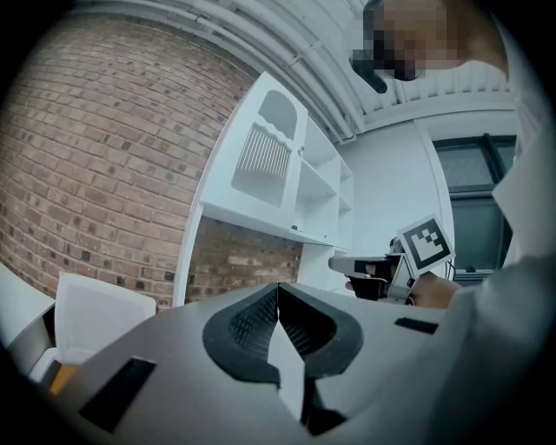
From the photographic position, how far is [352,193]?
3.337ft

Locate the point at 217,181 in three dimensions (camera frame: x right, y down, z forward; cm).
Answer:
(-14.4, -9.5, 29.6)

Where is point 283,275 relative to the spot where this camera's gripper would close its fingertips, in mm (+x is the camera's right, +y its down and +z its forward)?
(37, 337, 784)

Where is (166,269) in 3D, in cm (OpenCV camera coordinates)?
(-46.7, 20.9, 43.7)

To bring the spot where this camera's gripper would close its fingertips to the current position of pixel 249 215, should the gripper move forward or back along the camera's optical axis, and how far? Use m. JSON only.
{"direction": "forward", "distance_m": 0.245}

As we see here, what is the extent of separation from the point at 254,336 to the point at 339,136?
1.84 m

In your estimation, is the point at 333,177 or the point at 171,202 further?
the point at 333,177

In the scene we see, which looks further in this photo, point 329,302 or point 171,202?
point 171,202

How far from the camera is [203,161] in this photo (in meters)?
0.56

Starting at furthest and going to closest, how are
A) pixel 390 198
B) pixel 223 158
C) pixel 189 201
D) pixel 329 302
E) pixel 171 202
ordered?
pixel 390 198, pixel 189 201, pixel 171 202, pixel 223 158, pixel 329 302

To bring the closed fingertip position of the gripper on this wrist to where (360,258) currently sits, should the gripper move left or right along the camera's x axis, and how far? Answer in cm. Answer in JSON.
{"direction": "right", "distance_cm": 12.0}

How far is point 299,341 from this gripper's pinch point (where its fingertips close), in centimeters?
5.0

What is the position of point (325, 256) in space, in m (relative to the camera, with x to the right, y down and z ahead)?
(0.290, 0.220, 0.751)

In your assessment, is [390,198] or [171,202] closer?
[171,202]

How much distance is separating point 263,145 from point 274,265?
0.70 m

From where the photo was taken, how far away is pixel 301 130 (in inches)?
20.62

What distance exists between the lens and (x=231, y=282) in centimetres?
63.5

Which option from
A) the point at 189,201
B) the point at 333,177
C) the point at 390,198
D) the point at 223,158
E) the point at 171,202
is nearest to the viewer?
the point at 223,158

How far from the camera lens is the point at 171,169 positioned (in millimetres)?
460

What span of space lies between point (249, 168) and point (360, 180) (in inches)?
54.84

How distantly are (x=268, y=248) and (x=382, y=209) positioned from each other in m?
1.12

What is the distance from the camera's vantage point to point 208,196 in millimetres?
282

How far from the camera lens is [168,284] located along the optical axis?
1.431ft

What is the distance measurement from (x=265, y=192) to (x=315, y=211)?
0.55 metres

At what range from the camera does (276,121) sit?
469 millimetres

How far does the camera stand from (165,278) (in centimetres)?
43.0

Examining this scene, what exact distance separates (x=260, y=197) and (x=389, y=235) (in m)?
1.21
